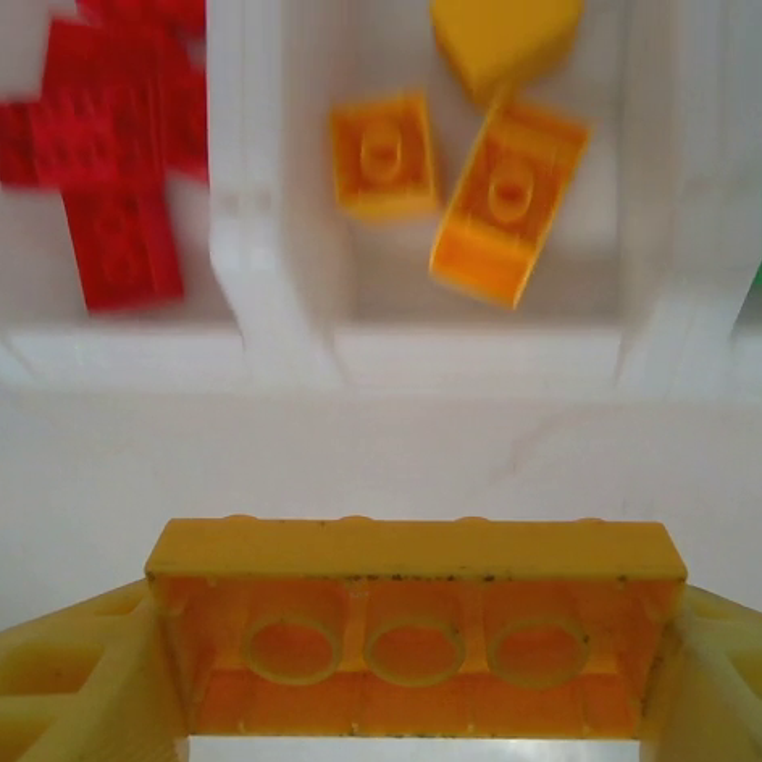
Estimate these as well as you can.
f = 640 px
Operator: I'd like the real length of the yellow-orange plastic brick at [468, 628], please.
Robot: 6.1 centimetres.
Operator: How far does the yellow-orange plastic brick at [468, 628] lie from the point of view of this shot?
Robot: 8.0 centimetres.
